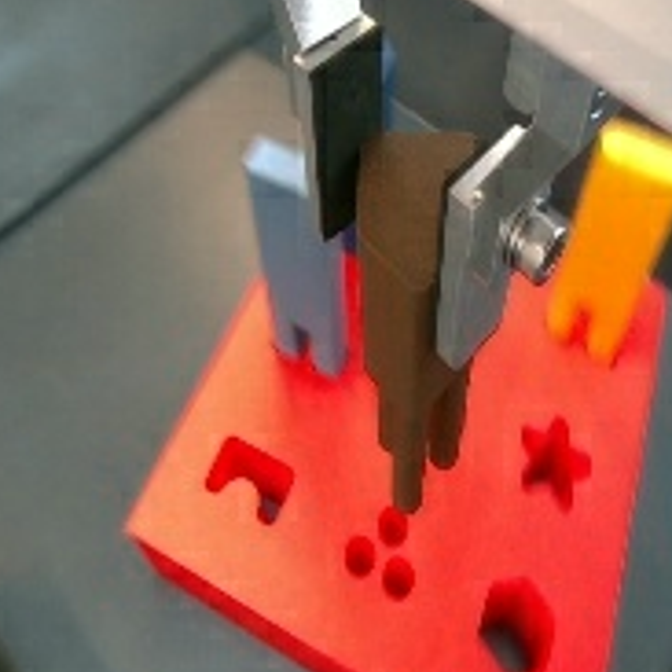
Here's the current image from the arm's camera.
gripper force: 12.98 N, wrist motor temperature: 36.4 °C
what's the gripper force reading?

the gripper force is 12.98 N.

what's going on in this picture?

a metal gripper holds a brown pronged piece above a red board with shaped holes, with a grey-blue piece and an orange piece standing in the board.

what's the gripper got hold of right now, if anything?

a brown pronged peg

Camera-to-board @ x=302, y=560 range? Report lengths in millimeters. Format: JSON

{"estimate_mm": 276}

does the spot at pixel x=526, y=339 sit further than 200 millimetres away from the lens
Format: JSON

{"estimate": true}

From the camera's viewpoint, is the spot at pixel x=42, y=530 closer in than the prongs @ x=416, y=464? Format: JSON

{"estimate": false}

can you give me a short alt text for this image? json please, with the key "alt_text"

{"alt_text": "robot gripper holding a brown peg over a red board with shaped holes"}

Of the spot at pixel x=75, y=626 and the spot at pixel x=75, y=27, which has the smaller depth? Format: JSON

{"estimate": "spot at pixel x=75, y=626"}

